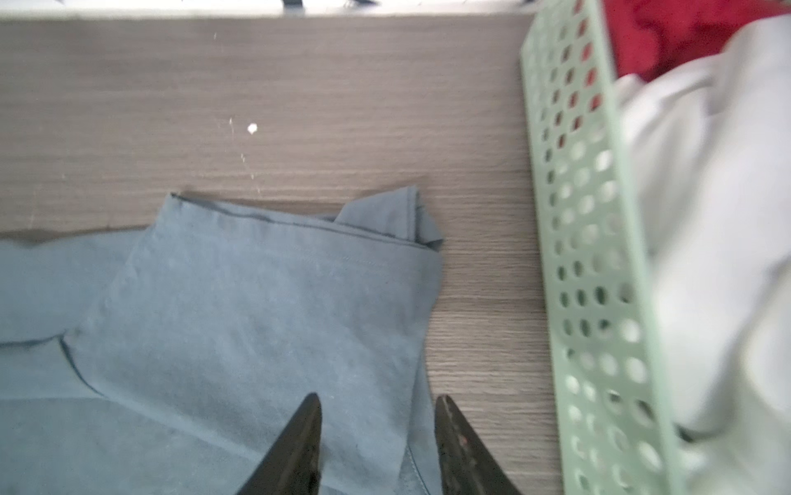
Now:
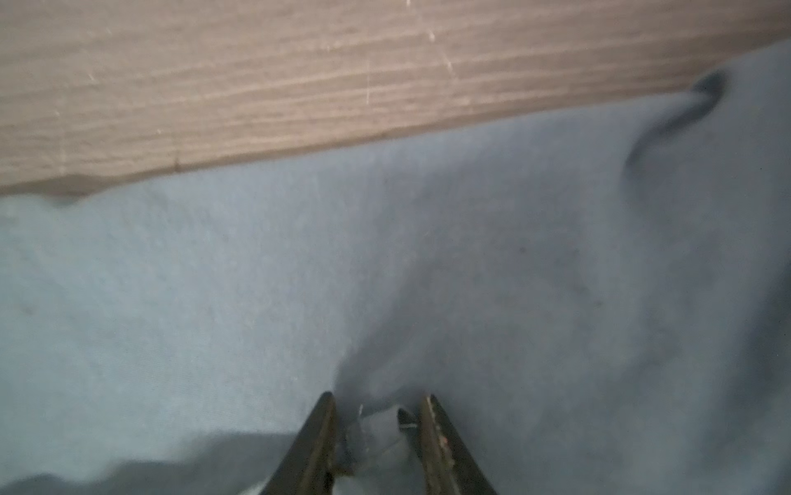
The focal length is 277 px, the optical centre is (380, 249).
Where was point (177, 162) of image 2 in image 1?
[108, 226]
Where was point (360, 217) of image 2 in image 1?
[204, 259]
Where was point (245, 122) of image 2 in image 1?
[152, 208]
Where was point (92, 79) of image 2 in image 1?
[62, 176]
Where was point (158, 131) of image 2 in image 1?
[99, 209]
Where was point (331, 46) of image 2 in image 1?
[204, 175]
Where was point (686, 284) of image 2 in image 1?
[342, 290]
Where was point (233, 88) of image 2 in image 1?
[148, 189]
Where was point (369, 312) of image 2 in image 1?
[201, 307]
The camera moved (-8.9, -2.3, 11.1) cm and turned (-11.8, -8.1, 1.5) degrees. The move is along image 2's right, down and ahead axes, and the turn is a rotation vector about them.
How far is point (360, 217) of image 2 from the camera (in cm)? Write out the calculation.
Match in image 1: (204, 259)
Lens distortion: small
Without the rotation = (204, 259) rotated by (11.8, 8.1, -1.5) degrees = (253, 207)
Disparity in x = 253 - 360 = -107 px
Pixels from centre = 253 - 380 = -127 px
Depth = (focal length × move right - pixels from centre × move ahead) / disparity = (277 × (-8.9) - (-127) × 11.1) / (-107) = (-2465.3 - (-1409.7)) / (-107) = -1055.6 / (-107) = 9.9 cm
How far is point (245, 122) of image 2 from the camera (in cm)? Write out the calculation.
Match in image 1: (152, 208)
Lens distortion: small
Without the rotation = (152, 208) rotated by (11.8, 8.1, -1.5) degrees = (201, 160)
Disparity in x = 201 - 245 = -44 px
Pixels from centre = 201 - 380 = -179 px
Depth = (focal length × move right - pixels from centre × move ahead) / disparity = (277 × (-8.9) - (-179) × 11.1) / (-44) = (-2465.3 - (-1986.9)) / (-44) = -478.4 / (-44) = 10.9 cm
